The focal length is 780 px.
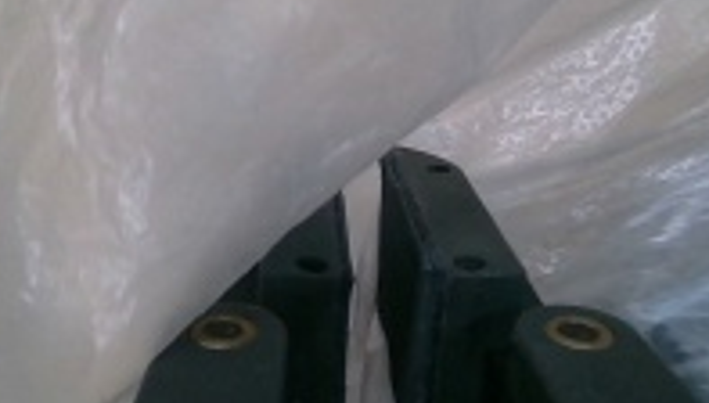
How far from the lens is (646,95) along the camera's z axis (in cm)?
13.3

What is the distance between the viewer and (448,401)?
0.263 ft

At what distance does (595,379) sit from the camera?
0.221 ft

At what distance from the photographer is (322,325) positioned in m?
0.082

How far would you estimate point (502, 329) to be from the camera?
0.262 feet

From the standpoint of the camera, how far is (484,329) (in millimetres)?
80

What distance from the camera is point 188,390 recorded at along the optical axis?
66mm

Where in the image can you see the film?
(260, 16)
